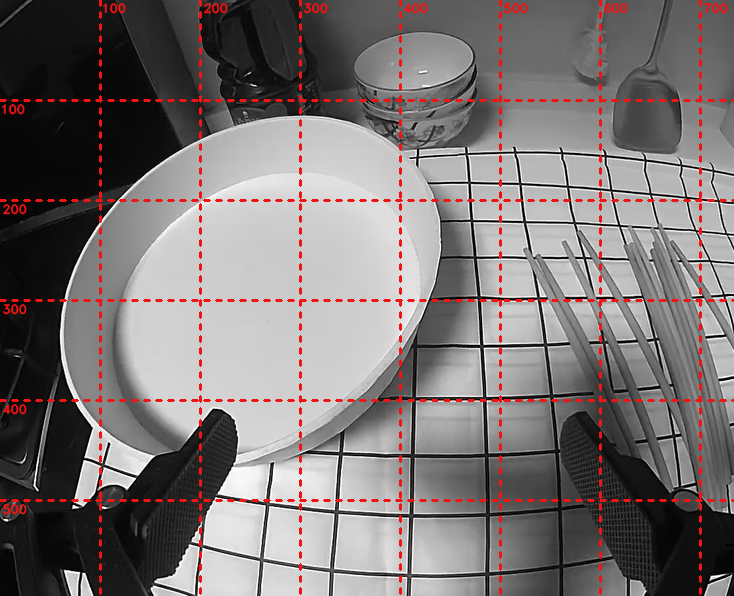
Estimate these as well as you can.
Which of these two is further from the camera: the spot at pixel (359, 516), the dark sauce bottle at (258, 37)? dark sauce bottle at (258, 37)
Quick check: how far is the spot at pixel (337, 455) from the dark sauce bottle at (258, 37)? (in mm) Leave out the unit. 346
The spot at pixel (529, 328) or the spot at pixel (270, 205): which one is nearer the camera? spot at pixel (529, 328)
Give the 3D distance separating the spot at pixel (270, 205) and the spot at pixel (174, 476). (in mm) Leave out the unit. 301
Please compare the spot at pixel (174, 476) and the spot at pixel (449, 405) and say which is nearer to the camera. spot at pixel (174, 476)
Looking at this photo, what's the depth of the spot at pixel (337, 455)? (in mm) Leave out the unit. 249
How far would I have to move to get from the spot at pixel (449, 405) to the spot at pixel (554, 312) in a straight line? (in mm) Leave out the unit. 108
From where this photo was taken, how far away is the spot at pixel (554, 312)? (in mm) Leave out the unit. 282
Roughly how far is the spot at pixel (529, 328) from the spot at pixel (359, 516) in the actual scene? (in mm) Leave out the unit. 176
